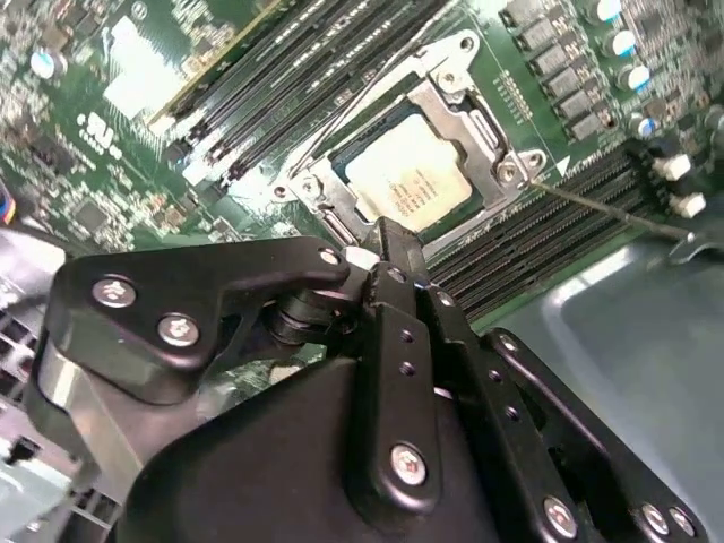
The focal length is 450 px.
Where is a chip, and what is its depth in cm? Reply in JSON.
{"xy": [92, 217], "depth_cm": 20.1}
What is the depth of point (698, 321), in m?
0.169
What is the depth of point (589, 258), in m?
0.214
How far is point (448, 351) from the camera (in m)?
0.104
